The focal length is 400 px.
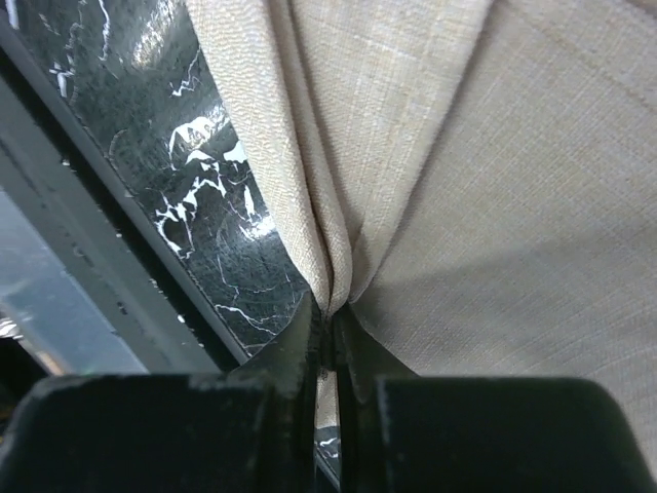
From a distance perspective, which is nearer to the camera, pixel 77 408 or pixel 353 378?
pixel 77 408

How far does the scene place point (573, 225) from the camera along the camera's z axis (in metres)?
0.094

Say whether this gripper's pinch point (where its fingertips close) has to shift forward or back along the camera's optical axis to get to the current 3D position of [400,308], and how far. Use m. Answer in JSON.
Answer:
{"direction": "back", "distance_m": 0.018}

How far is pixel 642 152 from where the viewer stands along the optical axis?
0.081m

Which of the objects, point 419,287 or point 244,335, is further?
point 244,335

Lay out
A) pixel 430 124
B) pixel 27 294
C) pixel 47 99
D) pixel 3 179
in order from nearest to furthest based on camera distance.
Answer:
pixel 430 124 < pixel 47 99 < pixel 3 179 < pixel 27 294

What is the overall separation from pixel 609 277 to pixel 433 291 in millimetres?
45

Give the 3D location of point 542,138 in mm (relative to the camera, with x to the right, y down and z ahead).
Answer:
(46, -25, 88)

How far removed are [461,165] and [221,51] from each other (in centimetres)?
7.4

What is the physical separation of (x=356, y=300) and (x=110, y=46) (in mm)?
137

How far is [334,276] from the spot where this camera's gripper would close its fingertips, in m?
0.028

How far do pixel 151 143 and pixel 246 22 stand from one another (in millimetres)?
91

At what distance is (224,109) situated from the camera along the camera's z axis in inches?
5.50

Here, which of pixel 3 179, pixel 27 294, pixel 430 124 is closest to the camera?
pixel 430 124

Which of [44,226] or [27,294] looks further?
[27,294]

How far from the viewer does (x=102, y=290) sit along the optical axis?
295mm

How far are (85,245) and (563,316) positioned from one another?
0.922 feet

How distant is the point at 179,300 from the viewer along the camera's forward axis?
0.248 metres

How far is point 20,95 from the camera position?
0.217 meters

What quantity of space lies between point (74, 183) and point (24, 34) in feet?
0.258

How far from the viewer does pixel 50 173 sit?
242mm

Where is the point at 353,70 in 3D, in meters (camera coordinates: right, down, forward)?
(0.005, -0.045, 0.099)

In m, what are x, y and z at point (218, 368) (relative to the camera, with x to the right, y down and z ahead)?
(-0.075, 0.076, 0.261)

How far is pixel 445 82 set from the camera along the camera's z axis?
0.296 ft

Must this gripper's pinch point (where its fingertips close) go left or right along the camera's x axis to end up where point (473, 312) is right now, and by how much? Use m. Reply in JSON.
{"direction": "right", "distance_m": 0.044}

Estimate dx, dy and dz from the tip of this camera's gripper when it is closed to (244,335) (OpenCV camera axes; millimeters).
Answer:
(-46, 27, 71)

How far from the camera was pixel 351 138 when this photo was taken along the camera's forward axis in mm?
108
